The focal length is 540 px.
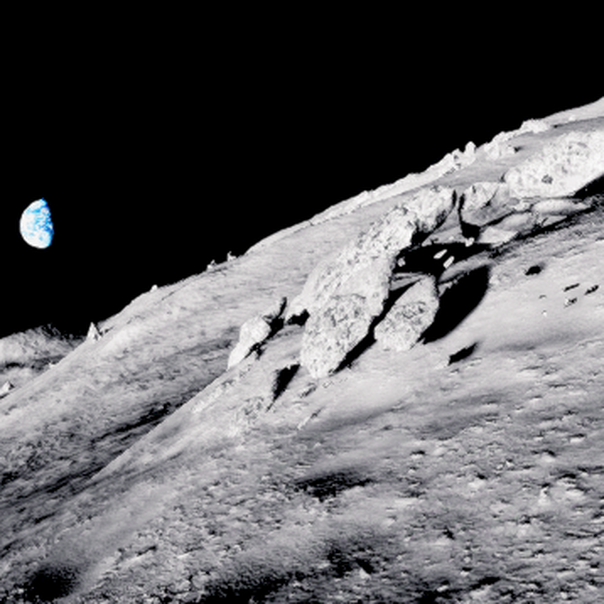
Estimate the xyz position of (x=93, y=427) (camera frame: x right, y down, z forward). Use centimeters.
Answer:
(-1383, 811, 3613)

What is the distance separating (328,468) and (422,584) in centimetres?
168

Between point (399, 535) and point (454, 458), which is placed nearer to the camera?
point (399, 535)

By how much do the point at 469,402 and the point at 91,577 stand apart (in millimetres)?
2958

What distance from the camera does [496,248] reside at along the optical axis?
23.9 ft

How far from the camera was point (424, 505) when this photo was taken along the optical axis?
2.92 metres

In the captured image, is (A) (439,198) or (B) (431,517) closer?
(B) (431,517)

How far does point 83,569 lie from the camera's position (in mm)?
4323

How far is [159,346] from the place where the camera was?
209 ft

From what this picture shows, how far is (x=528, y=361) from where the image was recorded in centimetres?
417

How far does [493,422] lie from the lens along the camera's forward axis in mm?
3557

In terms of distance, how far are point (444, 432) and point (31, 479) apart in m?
23.2

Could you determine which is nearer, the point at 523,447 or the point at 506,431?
the point at 523,447

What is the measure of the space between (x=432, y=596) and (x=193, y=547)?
191 centimetres

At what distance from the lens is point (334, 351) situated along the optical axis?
19.9 feet

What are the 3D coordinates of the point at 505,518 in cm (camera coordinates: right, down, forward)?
(85, 90, 252)

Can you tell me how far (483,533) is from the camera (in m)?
2.48

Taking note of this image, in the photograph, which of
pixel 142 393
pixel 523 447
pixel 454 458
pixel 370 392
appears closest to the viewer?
pixel 523 447

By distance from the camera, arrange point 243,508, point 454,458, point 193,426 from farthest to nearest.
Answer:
point 193,426, point 243,508, point 454,458

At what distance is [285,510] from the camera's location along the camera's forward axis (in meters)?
3.56

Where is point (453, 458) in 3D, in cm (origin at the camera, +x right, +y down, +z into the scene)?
(84, 86, 331)

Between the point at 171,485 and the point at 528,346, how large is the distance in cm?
351

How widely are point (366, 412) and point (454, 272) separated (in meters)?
3.17
